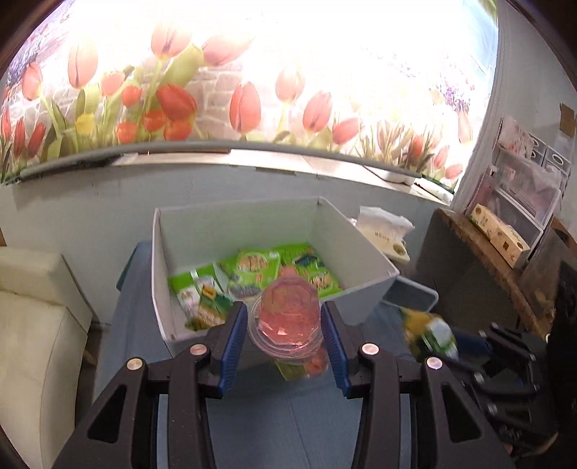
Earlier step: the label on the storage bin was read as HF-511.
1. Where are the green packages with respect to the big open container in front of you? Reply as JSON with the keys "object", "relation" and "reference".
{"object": "green packages", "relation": "in", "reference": "open white box"}
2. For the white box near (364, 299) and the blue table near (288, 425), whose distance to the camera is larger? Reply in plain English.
For the white box near (364, 299) versus the blue table near (288, 425), the deeper object is the white box.
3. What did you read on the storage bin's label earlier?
The storage bin's label read HF-511.
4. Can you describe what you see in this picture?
A black gripper is near a reddish round item in front of an open white box holding green packages on a blue-grey surface, with a second black robotic hand at the right and a tulip print in the background.
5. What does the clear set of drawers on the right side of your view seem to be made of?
Clear plastic
